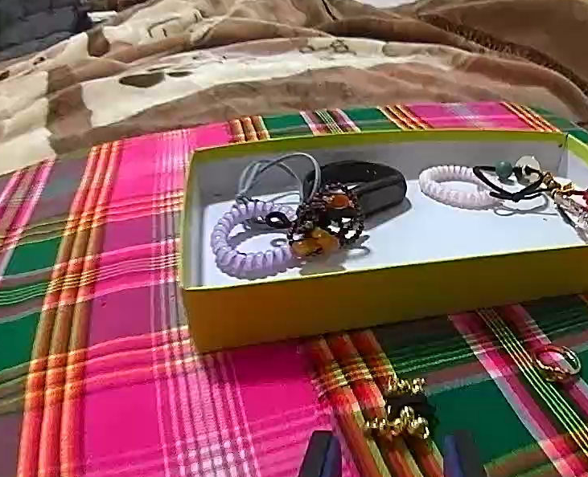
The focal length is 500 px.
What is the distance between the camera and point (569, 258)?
8.19 inches

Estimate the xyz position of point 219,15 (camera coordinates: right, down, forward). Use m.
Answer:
(-0.227, -0.613, 1.257)

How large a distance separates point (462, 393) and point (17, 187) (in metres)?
0.376

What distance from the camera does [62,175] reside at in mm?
384

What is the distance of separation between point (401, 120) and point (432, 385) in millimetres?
312

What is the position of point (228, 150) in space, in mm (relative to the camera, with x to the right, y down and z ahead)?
(-44, -57, 317)

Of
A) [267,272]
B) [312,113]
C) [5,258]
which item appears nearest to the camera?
[267,272]

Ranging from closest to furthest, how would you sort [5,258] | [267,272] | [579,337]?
[579,337], [267,272], [5,258]

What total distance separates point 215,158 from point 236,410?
0.183m

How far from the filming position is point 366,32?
111.4 centimetres

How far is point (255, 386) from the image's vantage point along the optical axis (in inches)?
7.45

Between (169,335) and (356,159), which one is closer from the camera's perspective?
(169,335)

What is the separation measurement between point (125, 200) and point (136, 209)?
0.77 inches

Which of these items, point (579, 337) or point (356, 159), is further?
point (356, 159)

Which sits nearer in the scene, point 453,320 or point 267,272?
point 453,320

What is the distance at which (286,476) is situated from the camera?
0.502ft

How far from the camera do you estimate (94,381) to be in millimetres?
194

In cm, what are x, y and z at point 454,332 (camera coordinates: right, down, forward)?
(7.1, 4.2, 20.8)

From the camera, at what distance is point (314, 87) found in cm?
73.2

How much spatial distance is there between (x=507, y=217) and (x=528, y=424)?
158 mm

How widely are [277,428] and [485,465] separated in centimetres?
7.7

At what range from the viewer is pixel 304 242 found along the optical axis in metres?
0.245

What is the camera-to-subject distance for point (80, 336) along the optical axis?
0.719 feet
